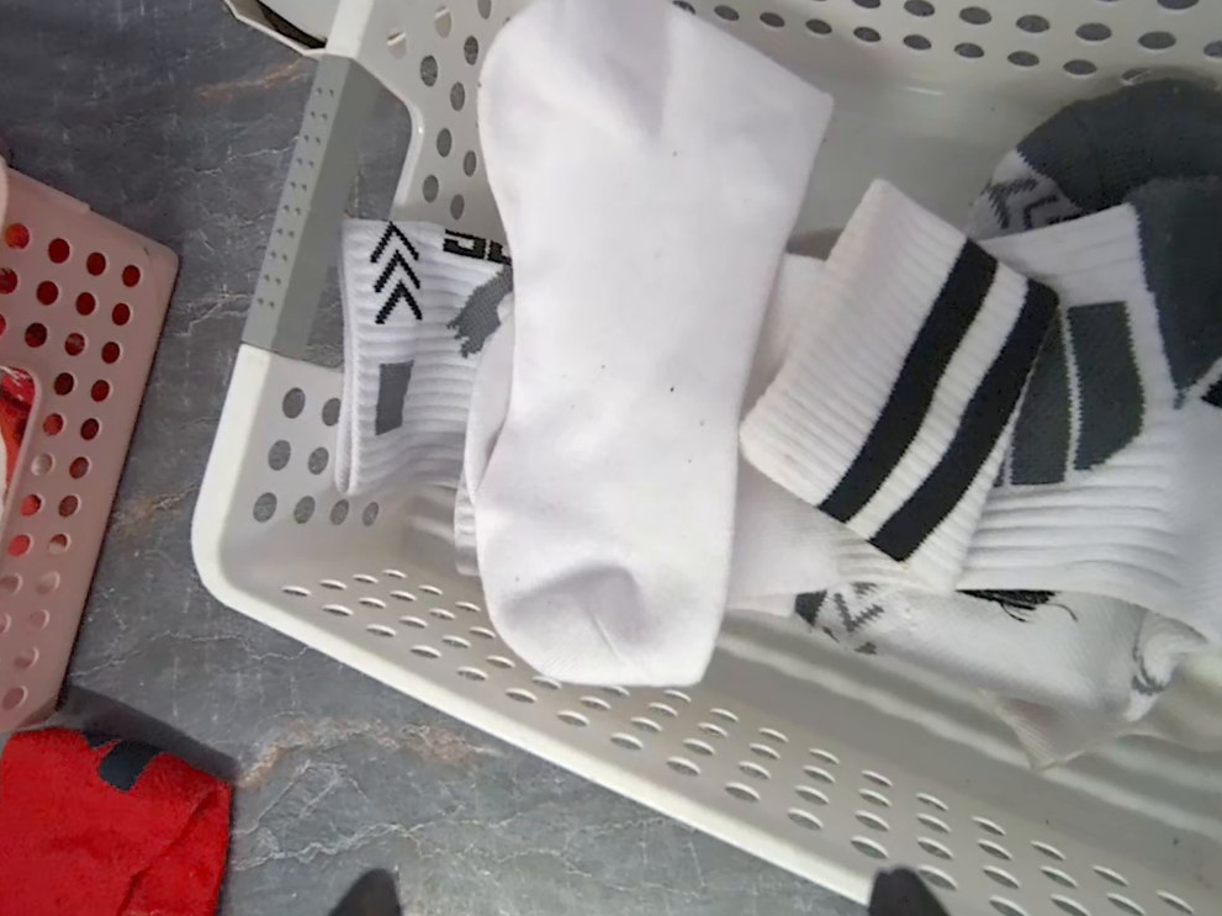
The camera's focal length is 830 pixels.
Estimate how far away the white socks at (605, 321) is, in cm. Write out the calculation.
Real size ≈ 16.1 cm
Opposite edges: (530, 666), (674, 7)
Size in the image = √((674 − 530)² + (666 − 7)²) = 675 px
Depth = focal length × real size / size in the image = 830 × 16.1 / 675 = 19.8 cm
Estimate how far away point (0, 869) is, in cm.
32.9
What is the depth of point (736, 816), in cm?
18.3
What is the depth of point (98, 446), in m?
0.328
